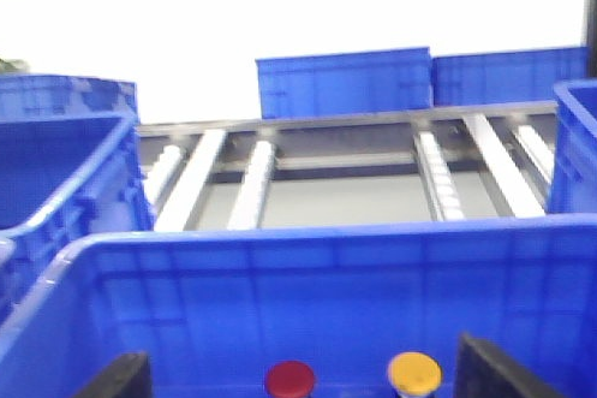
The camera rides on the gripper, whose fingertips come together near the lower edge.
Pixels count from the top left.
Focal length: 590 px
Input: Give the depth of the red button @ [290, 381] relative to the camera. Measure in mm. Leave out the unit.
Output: 430
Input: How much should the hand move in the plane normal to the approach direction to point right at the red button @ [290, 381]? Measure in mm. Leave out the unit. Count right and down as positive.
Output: -3, 185
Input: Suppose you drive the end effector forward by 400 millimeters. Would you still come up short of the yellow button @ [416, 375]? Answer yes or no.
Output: no
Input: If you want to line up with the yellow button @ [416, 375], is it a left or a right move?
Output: right
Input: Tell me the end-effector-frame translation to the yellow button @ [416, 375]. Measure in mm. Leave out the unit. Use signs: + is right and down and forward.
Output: 87, 177, 259
